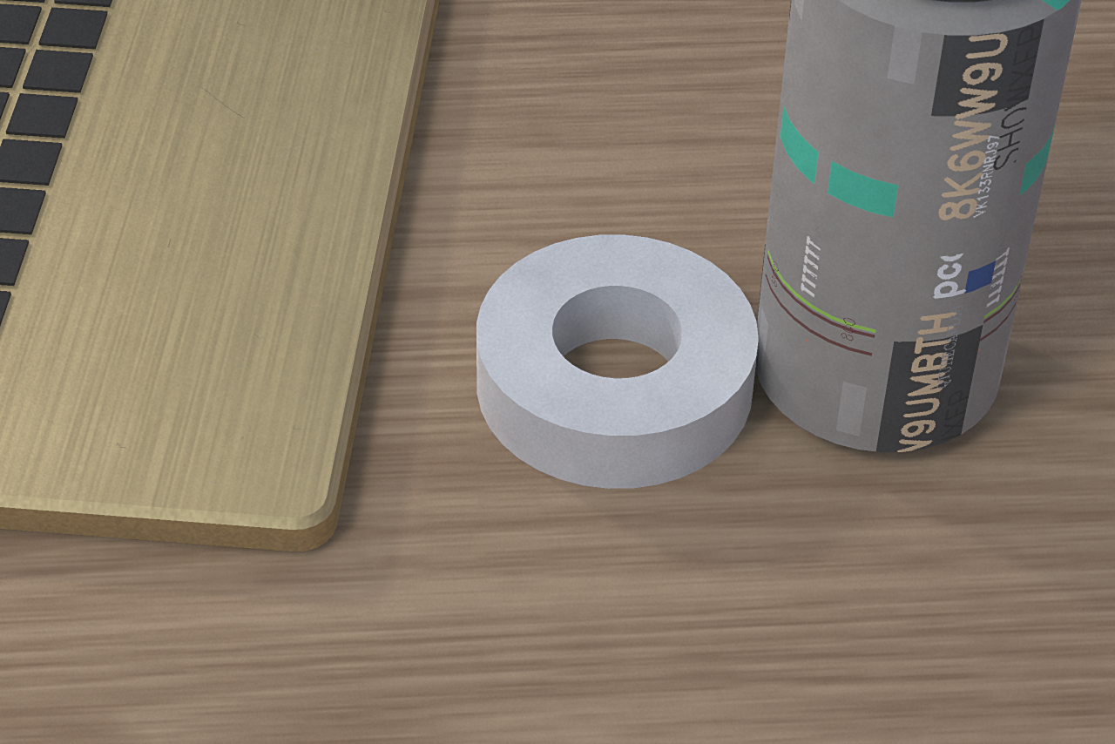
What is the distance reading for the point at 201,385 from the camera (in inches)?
23.64

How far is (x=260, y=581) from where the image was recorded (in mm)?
574

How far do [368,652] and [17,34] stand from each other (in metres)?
0.23

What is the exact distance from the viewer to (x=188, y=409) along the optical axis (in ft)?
1.95

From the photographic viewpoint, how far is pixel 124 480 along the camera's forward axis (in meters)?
0.58

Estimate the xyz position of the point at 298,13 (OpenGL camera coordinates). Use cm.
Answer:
(-7.4, 10.2, -70.1)

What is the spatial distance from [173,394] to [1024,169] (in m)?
0.21

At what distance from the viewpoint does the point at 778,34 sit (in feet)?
2.35

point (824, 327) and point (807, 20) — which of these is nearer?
point (807, 20)

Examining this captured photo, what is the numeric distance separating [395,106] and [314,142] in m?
0.03

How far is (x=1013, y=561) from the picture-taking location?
0.58 metres

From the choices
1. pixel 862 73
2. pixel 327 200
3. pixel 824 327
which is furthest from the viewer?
pixel 327 200

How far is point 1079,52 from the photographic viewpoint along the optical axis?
28.09 inches

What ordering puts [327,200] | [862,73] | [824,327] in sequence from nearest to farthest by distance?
[862,73], [824,327], [327,200]

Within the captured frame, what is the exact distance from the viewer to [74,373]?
60.3 cm

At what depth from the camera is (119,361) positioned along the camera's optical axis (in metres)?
0.61

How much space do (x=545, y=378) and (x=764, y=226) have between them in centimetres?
9.7

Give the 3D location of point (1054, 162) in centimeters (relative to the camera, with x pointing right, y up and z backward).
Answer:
(13.7, 5.8, -68.0)

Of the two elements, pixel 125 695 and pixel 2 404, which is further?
pixel 2 404

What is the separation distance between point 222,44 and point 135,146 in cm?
4.8

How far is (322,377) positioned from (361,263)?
0.135 ft

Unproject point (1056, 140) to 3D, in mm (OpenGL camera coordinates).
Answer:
(139, 64, -687)
